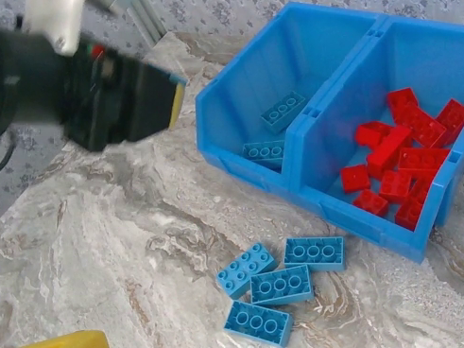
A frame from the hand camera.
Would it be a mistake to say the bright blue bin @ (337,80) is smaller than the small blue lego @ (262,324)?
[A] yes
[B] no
[A]

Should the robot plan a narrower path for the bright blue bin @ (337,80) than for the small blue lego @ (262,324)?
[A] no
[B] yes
[A]

